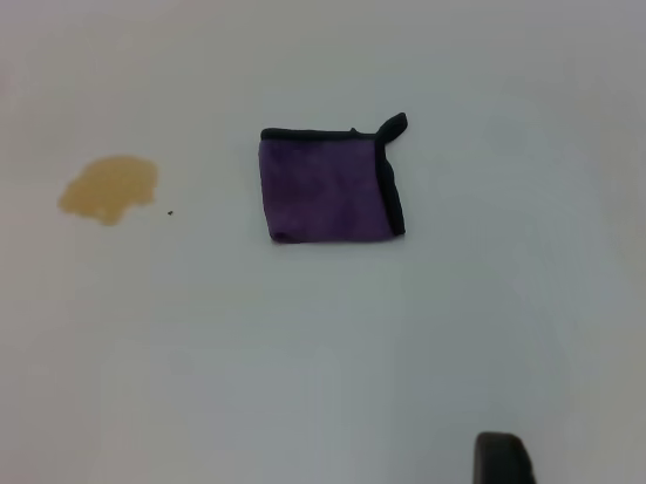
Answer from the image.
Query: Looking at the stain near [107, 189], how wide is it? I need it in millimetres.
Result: Approximately 79 millimetres.
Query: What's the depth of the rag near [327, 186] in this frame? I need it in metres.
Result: Estimated at 0.596 metres.
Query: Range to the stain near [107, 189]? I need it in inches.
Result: I'd estimate 23.8 inches.
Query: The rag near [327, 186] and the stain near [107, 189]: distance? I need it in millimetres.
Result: ~186 millimetres
